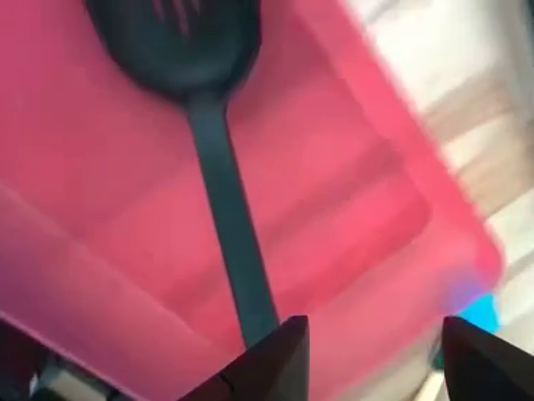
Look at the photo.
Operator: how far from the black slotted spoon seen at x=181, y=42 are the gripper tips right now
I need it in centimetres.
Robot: Approx. 16.0cm.
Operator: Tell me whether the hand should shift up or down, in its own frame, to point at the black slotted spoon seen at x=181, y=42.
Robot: Up.
